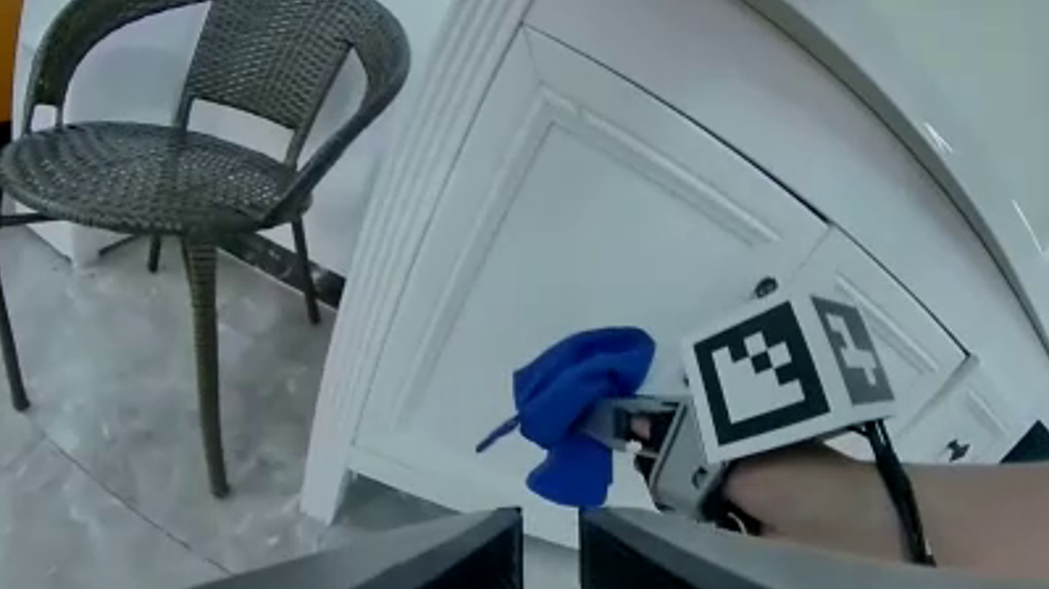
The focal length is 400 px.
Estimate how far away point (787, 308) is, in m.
0.161
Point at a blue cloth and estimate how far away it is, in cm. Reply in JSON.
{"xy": [579, 369], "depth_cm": 27.0}
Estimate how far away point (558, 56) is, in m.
0.247
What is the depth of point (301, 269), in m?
0.741
